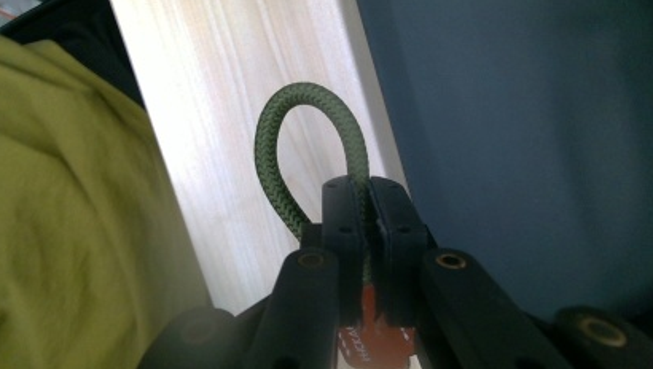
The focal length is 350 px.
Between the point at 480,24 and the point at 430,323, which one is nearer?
the point at 430,323

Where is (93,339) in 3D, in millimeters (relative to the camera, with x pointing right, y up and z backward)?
(-170, -113, -252)

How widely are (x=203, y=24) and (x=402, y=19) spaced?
109mm

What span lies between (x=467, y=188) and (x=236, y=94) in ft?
0.451

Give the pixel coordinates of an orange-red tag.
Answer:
(367,341)

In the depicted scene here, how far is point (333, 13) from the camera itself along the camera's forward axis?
18.4cm

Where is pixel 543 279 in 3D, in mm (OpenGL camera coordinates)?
(118, -52, -186)

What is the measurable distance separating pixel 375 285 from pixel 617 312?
17.6cm

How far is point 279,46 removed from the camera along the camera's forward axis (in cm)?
19.0

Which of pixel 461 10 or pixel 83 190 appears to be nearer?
pixel 461 10

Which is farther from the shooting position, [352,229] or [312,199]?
[312,199]

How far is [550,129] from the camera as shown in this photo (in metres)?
0.177

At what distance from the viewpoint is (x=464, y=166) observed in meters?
0.185

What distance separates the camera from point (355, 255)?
0.253 feet

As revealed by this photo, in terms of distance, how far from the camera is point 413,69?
0.597 ft

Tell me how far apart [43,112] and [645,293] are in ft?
1.274

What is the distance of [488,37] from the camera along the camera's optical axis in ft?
0.574

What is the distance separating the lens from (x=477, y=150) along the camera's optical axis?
18.3 cm
